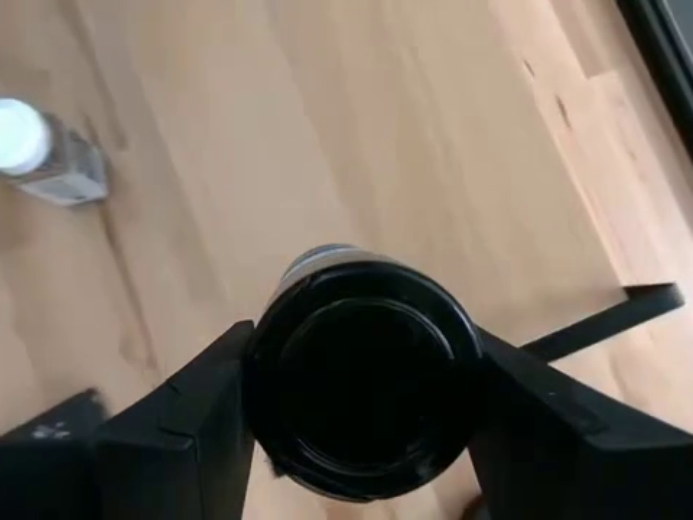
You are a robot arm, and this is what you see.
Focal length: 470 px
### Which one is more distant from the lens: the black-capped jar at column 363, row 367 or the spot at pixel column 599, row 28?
The spot at pixel column 599, row 28

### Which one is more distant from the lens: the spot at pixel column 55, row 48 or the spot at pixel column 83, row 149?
The spot at pixel column 55, row 48

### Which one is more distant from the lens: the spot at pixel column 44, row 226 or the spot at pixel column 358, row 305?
The spot at pixel column 44, row 226

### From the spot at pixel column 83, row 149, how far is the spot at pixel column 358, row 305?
Around 325 millimetres

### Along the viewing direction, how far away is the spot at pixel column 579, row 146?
Around 423 millimetres

